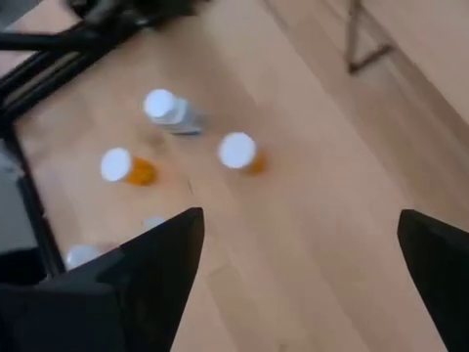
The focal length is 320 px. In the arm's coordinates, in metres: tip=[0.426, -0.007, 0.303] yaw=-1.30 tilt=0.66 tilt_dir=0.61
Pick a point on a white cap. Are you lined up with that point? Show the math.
White cap: pixel (237, 147)
Where the gripper would land if it went straight down: (345, 252)
Error right in the picture ≈ -0.119 m
Error up in the picture ≈ 0.124 m
Picture right, in the arm's axes = (cos(yaw), sin(yaw)) = (cos(-1.30), sin(-1.30)) = (0.267, -0.964)
Picture up, in the arm's axes = (-sin(yaw), cos(yaw)) = (0.964, 0.267)
Move = error right × picture right + error up × picture up = -0.119 × (0.267, -0.964) + 0.124 × (0.964, 0.267) = (0.088, 0.148) m
New position = tip + move = (0.426, -0.007) + (0.088, 0.148) = (0.514, 0.141) m
Distance to move = √(0.088² + 0.148²) = 0.172 m
Lined up (within 0.02 m)? 0.172 ≥ 0.02, so no
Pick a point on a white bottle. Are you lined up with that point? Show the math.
White bottle: pixel (168, 109)
Where the gripper would land if it went straight down: (345, 252)
Error right in the picture ≈ -0.206 m
Error up in the picture ≈ 0.175 m
Picture right, in the arm's axes = (cos(yaw), sin(yaw)) = (cos(-1.30), sin(-1.30)) = (0.267, -0.964)
Picture up, in the arm's axes = (-sin(yaw), cos(yaw)) = (0.964, 0.267)
Move = error right × picture right + error up × picture up = -0.206 × (0.267, -0.964) + 0.175 × (0.964, 0.267) = (0.114, 0.245) m
New position = tip + move = (0.426, -0.007) + (0.114, 0.245) = (0.540, 0.238) m
Distance to move = √(0.114² + 0.245²) = 0.270 m
Lined up (within 0.02 m)? 0.270 ≥ 0.02, so no
